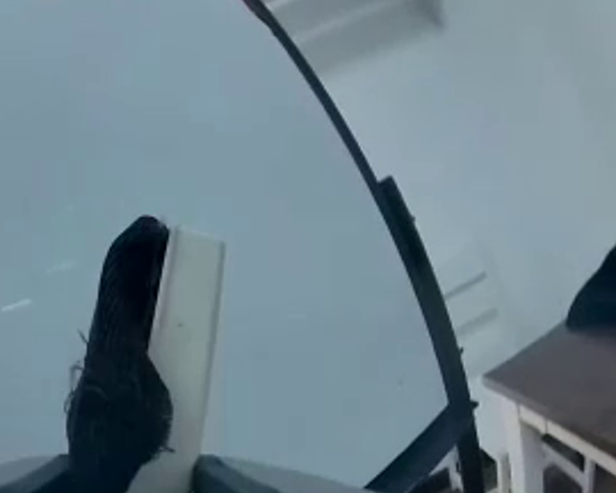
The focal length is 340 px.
The estimated distance from the eraser at <154, 405> to point <163, 341> is 20 millimetres.
When the eraser at <154, 405> and point <347, 220> are compared by camera distance, the farther is point <347, 220>.
From the lens, point <377, 306> is about 450 millimetres away.
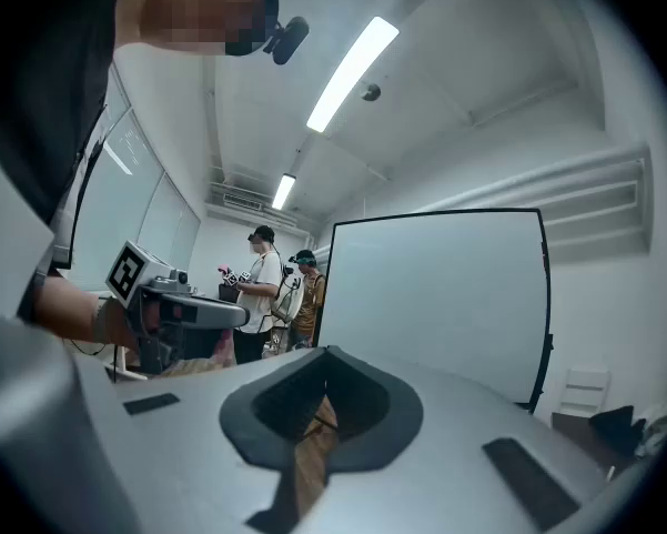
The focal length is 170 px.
The estimated distance from the whiteboard at <435, 301> to point <356, 254> is 519 millimetres.
When point <216, 209> and point <305, 123> are compared by camera distance, the farther is point <216, 209>.
From the lens, the whiteboard at <435, 301> is about 725 millimetres away.
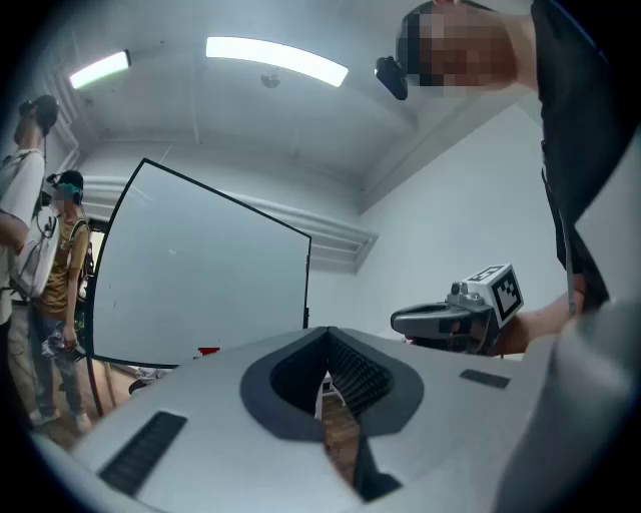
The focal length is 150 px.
The estimated distance from point <400, 239> to the whiteboard at <201, 272> is 1705 millimetres.
When the whiteboard at <201, 272> and point <373, 166> are compared by camera distance, the farther is point <373, 166>.
From the lens, point <310, 241> is about 1274 millimetres away.
